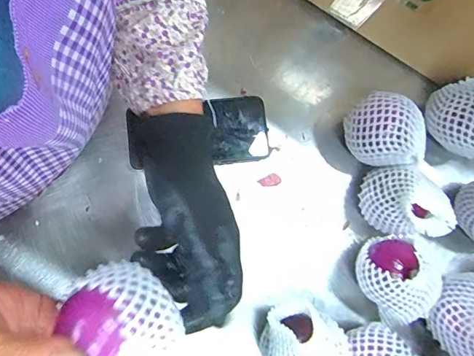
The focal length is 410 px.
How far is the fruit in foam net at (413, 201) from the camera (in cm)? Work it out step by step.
Endpoints: (358, 201), (451, 201)
Actual size ≈ 10.4 cm
Apparent size = 451 - 358 = 93 px
Distance = focal length * actual size / apparent size = 410 * 10.4 / 93 = 45.8 cm
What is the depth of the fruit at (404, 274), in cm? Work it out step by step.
Endpoints: (404, 235), (404, 323)
Actual size ≈ 9.5 cm
Apparent size = 323 - 235 = 88 px
Distance = focal length * actual size / apparent size = 410 * 9.5 / 88 = 44.3 cm
